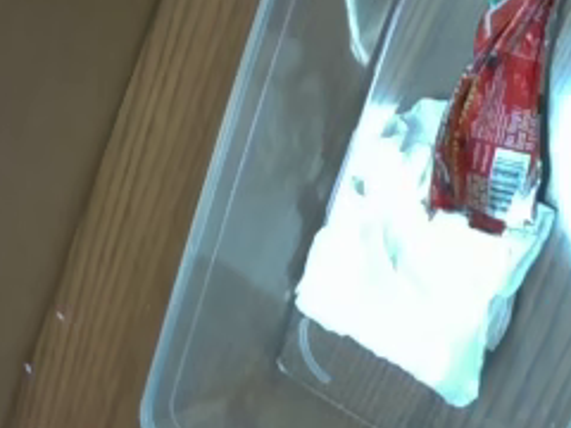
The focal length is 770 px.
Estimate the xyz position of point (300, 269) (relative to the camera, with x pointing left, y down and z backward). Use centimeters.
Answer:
(-1.1, 3.1, -43.6)

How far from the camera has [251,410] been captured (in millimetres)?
466

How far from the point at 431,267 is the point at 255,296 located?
101mm

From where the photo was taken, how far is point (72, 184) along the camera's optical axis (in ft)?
1.696

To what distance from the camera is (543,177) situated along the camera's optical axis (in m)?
0.363

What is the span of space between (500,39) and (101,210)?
29.3 centimetres

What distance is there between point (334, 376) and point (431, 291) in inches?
3.75

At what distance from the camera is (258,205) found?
387 millimetres

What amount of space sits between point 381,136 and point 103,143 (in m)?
0.204

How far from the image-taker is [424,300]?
0.384m

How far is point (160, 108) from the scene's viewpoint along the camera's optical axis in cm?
49.2

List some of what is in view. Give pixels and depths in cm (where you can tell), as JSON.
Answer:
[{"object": "napkin", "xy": [415, 269], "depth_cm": 38.2}, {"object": "red wrapper", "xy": [503, 93], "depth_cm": 33.6}, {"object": "clear bin", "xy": [270, 224]}]

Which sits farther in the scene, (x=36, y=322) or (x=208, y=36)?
(x=36, y=322)

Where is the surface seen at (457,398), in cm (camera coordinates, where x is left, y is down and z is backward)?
(-8.9, 9.5, -39.0)

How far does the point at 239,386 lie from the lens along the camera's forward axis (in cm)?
44.1

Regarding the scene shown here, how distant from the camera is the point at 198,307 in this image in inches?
14.66

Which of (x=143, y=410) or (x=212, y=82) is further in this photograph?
(x=212, y=82)

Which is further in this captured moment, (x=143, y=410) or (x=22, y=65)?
(x=22, y=65)
